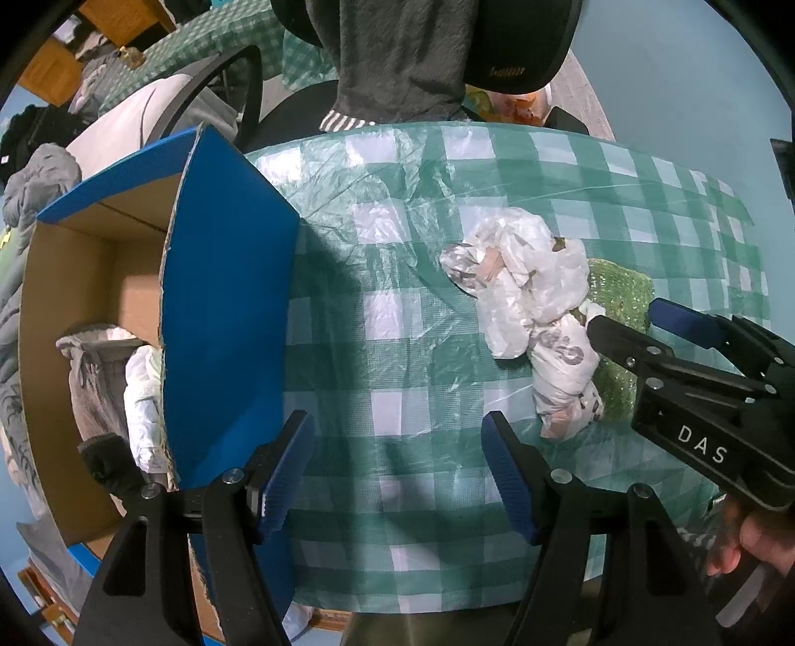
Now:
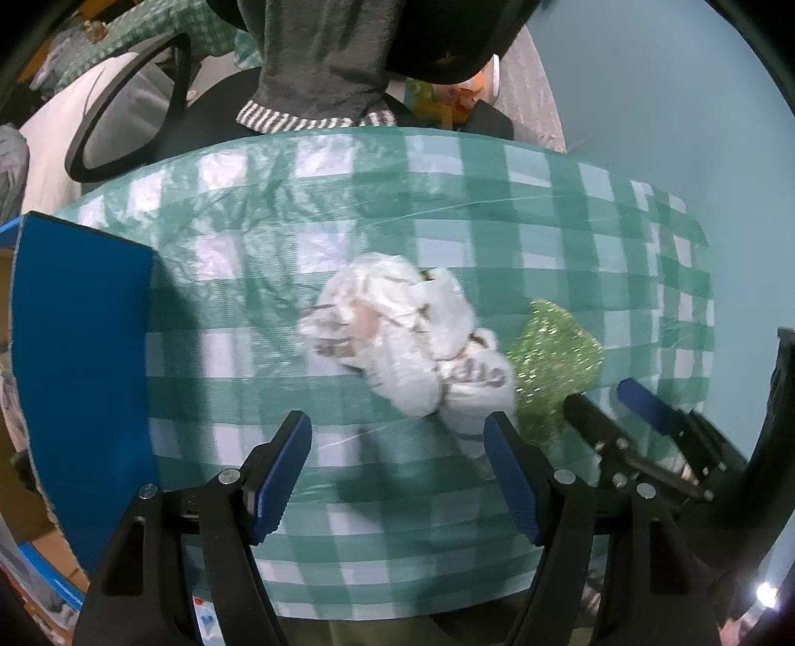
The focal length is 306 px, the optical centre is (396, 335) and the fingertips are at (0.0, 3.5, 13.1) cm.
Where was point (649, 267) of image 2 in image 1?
[714, 242]
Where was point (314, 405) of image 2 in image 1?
[483, 361]
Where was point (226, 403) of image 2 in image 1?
[391, 366]
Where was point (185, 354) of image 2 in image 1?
[342, 317]
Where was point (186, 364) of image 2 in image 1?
[341, 328]
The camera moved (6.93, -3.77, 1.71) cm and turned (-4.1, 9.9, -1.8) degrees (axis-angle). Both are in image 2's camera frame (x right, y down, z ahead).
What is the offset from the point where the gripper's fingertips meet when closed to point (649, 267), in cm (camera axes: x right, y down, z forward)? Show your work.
In image 1: (714, 242)
Lens distortion: too large to triangulate
Estimated depth: about 19.7 cm
Right of the camera: about 22.6 cm
Down from the camera: about -6.0 cm
From the fingertips = (right, down, depth) - fingertips = (22.6, -6.0, 19.7) - (0.0, 3.5, 13.1) = (22.6, -9.5, 6.6) cm
Between the fingers? no
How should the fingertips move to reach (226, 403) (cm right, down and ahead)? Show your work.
In image 1: (391, 366)
Lens distortion: too large to triangulate
Estimated depth: about 16.6 cm
Right of the camera: about -10.5 cm
Down from the camera: about 4.3 cm
From the fingertips = (right, down, depth) - fingertips = (-10.5, 4.3, 16.6) - (0.0, 3.5, 13.1) = (-10.5, 0.8, 3.5) cm
Between the fingers? no
